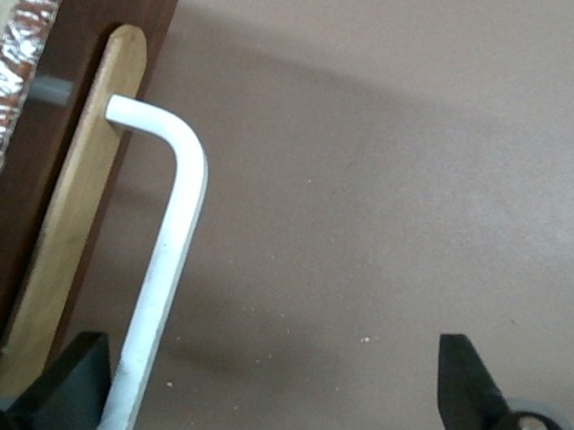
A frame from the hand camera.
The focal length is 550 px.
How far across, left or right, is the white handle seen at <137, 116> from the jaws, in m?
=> Left by 0.036 m
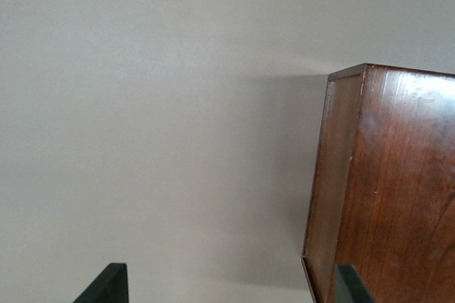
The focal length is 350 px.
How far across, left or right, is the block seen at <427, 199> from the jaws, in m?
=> Right by 0.224 m
